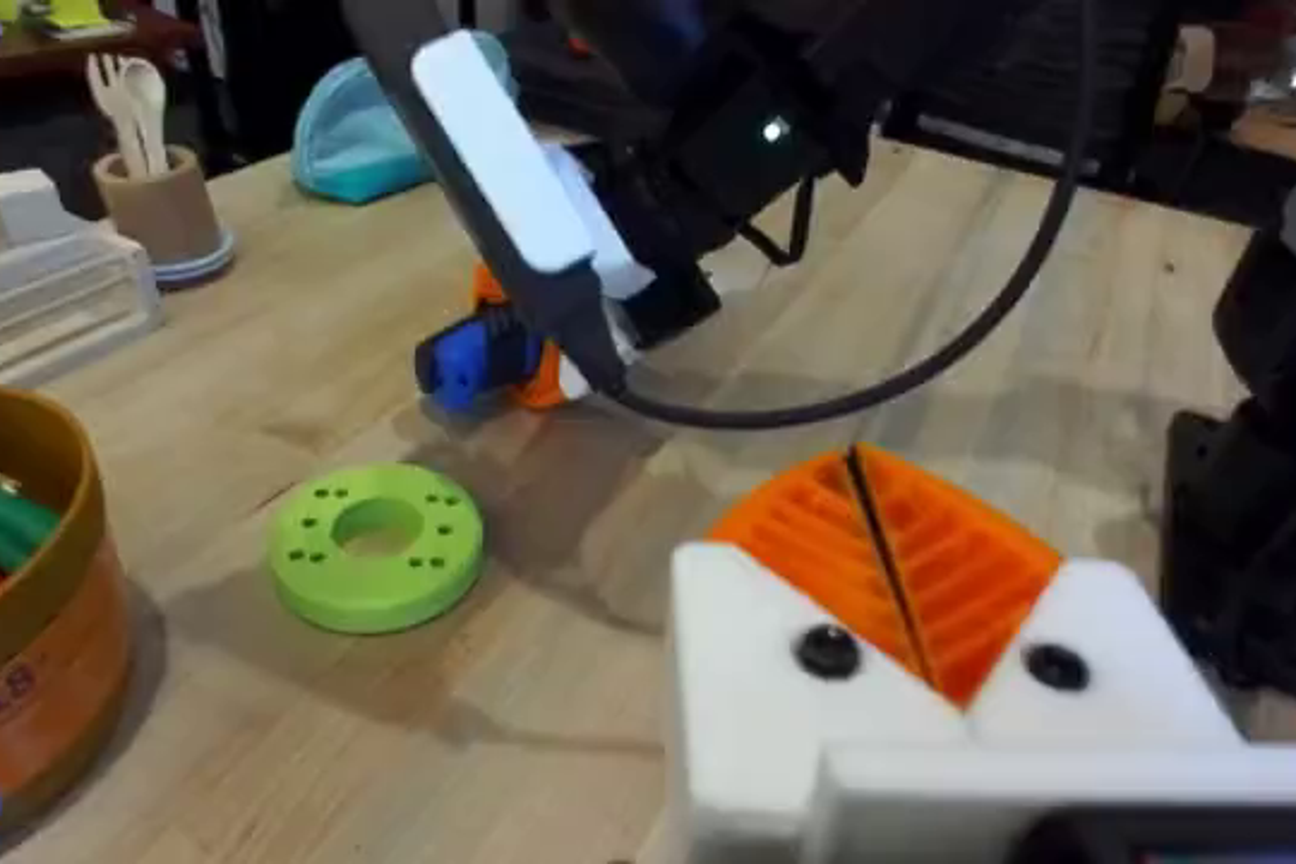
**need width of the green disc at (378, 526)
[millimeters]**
Maybe 86 mm.

